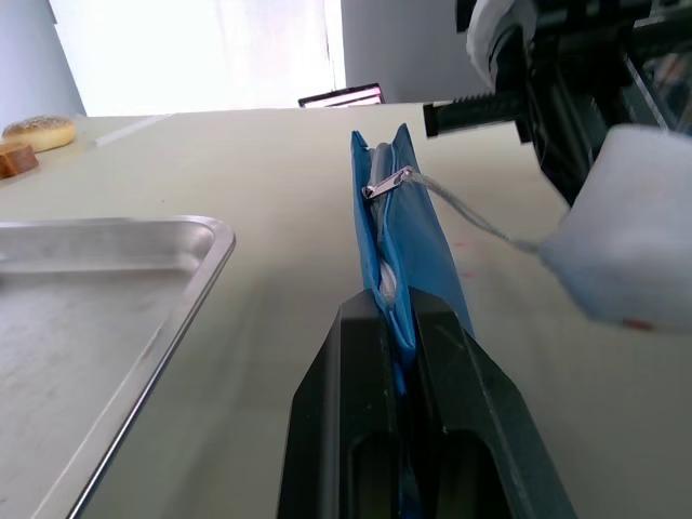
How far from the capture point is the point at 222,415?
173 mm

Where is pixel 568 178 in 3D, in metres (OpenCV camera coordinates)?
(0.072, -0.025, 0.139)

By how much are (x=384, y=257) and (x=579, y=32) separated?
0.111 meters

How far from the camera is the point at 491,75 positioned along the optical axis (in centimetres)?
17.4

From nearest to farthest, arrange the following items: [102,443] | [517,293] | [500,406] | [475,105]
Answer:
[500,406] → [102,443] → [475,105] → [517,293]

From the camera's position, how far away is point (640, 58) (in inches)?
5.51

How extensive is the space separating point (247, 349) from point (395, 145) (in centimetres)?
12.6

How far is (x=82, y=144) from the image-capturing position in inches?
25.50

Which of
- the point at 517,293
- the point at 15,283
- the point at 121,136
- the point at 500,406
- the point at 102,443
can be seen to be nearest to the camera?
the point at 500,406

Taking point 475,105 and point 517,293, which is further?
point 517,293

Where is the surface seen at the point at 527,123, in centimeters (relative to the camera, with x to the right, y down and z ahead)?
(6.8, -5.1, 16.2)

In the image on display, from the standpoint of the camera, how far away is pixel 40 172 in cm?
52.7

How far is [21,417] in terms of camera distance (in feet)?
0.609

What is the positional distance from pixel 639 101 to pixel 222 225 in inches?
8.66

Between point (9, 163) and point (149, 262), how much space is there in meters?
0.366

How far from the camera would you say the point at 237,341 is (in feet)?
0.696

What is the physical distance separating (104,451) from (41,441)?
0.063 metres

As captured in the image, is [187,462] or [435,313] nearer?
[435,313]

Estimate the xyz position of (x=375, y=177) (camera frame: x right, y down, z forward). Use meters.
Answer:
(0.007, -0.021, 0.117)

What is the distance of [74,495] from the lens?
0.122 m

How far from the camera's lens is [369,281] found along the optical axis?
0.288ft

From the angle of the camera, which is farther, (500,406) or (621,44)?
(621,44)

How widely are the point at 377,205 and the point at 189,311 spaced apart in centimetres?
12.7
